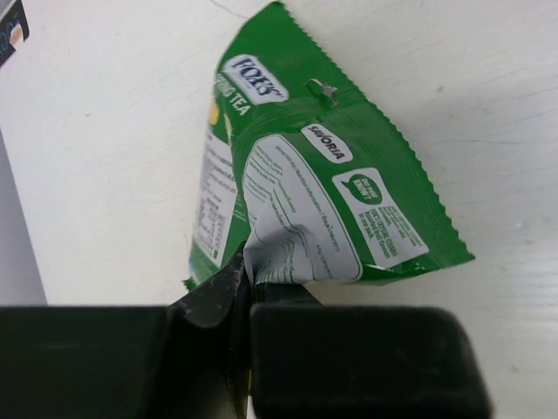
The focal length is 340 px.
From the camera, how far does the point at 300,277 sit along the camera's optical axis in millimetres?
97

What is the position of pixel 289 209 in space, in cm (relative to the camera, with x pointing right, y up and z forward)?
(0.5, 0.1, 10.3)

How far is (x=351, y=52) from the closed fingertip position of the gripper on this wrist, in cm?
9.8

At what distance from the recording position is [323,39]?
0.159 m

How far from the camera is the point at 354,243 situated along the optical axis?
96mm

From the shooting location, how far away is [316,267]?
97 millimetres

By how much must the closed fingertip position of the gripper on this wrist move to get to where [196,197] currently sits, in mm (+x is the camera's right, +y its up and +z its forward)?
(-44, 27, 72)

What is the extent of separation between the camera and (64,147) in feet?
0.983

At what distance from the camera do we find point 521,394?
0.459 feet

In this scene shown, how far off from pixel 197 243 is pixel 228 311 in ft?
0.330

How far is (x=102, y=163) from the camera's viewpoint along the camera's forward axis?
27.2cm

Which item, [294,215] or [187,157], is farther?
[187,157]

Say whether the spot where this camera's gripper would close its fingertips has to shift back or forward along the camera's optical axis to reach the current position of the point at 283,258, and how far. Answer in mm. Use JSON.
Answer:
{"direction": "back", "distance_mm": 46}

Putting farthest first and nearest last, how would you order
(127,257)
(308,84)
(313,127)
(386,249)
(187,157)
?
1. (127,257)
2. (187,157)
3. (308,84)
4. (313,127)
5. (386,249)

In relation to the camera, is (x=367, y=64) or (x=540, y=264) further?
(x=367, y=64)

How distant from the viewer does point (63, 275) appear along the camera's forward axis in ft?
1.124

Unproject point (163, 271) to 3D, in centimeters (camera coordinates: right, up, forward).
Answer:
(-8.0, -4.3, 25.2)

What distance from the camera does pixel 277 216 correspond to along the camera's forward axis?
0.104 m

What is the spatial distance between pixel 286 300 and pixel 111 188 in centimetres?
23.2

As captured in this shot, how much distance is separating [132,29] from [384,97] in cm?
17.9

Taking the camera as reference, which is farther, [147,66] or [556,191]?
[147,66]

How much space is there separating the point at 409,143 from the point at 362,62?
4.2 cm

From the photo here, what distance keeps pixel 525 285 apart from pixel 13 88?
1.424ft

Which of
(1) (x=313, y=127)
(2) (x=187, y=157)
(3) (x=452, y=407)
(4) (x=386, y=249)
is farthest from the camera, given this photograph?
(2) (x=187, y=157)

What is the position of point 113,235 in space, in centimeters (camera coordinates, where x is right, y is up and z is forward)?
(-13.0, -1.8, 28.0)

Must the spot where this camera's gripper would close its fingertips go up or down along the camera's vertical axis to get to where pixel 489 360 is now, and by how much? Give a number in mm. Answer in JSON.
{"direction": "down", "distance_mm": 46}

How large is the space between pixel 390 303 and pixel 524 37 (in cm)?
11.9
